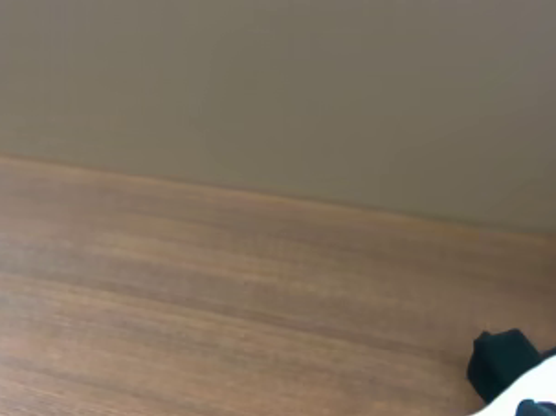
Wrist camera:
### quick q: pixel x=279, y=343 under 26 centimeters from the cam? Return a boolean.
false

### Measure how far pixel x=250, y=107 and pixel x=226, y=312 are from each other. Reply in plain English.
Approximately 25.4 centimeters.

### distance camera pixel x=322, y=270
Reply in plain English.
Roughly 50.9 centimeters.

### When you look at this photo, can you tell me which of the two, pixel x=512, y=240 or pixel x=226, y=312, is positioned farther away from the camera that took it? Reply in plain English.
It would be pixel x=512, y=240.

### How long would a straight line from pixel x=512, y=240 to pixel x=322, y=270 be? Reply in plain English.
My estimate is 19.9 centimeters.

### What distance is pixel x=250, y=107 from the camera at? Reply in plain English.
Pixel x=250, y=107 sits about 61.9 centimeters away.

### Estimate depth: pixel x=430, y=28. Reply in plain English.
I'd say 55.0 centimeters.

